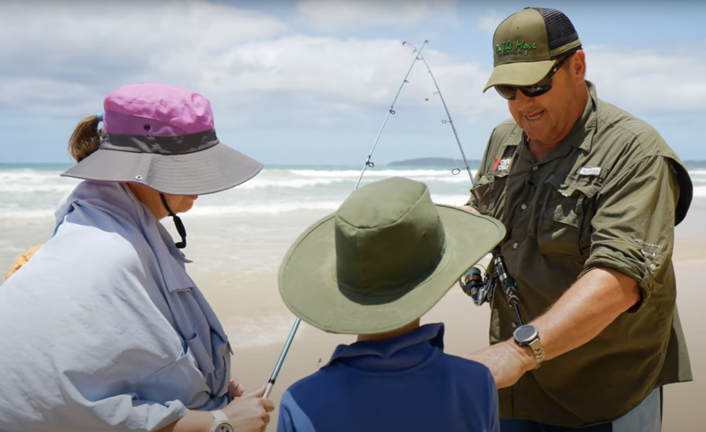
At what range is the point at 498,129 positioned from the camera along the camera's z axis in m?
2.69

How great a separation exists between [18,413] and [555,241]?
155 cm

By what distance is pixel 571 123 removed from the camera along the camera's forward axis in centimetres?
228

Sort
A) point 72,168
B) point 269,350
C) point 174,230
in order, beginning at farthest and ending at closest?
point 174,230 → point 269,350 → point 72,168

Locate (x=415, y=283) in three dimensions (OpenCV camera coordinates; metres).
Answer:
(0.12, 0.13, 1.39)

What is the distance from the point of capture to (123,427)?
1605mm

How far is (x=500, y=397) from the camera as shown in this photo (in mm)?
2424

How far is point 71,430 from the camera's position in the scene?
162cm

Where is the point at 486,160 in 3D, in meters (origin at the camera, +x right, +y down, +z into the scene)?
(0.51, -0.21, 2.70)

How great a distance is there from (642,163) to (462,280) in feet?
2.61

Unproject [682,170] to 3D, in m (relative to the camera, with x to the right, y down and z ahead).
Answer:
(0.98, -0.14, 2.10)

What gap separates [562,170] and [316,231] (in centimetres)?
103

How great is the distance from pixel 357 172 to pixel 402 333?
91.7ft

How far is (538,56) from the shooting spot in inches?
85.3

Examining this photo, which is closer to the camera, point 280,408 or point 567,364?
point 280,408

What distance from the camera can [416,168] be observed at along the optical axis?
1459 inches

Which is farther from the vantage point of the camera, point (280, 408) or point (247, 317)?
point (247, 317)

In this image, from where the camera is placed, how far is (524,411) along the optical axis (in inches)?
93.4

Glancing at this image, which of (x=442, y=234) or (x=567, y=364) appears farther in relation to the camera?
(x=567, y=364)

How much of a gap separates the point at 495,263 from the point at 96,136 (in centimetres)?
134

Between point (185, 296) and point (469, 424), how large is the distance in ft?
2.86

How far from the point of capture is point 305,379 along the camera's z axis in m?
1.38

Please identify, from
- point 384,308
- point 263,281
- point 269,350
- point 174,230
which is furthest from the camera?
point 174,230
